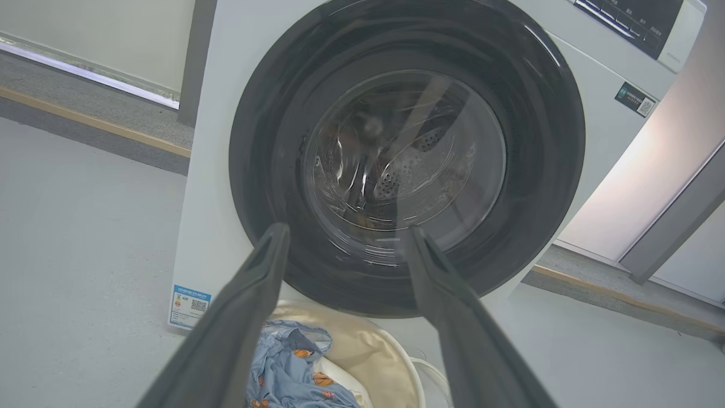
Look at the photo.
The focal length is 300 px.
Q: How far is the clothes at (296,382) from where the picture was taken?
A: Approximately 42.6 centimetres.
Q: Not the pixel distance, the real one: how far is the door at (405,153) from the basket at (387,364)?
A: Approximately 36.8 centimetres.
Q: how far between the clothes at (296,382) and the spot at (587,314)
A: Approximately 156.8 centimetres.
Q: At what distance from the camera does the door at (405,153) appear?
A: Approximately 46.5 centimetres.
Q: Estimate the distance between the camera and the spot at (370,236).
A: Approximately 52.3 centimetres.
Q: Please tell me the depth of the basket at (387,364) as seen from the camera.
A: Approximately 52.9 centimetres.
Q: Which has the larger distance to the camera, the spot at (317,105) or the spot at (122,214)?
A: The spot at (122,214).
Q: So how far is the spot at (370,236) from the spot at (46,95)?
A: Approximately 125.9 centimetres.
